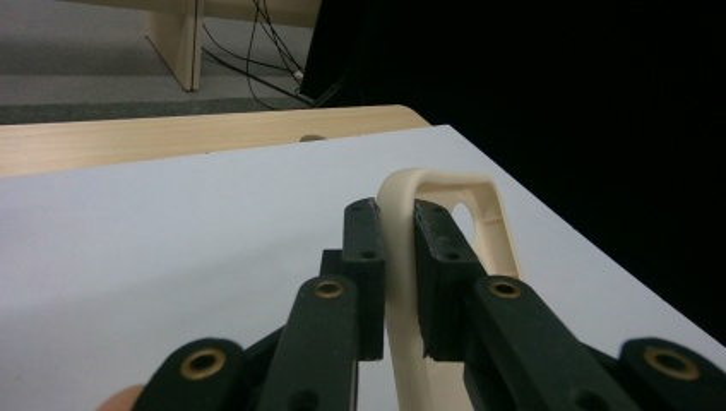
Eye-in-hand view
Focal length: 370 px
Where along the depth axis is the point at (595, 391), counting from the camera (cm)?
The depth is 4.7 cm.
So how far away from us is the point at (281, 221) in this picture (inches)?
I'd estimate 13.3 in.
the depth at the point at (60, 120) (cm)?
127.2 cm or so.
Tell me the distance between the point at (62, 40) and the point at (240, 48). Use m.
approx 0.791 m
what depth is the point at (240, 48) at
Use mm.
2064 mm or so.
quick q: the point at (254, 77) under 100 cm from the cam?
Nope.
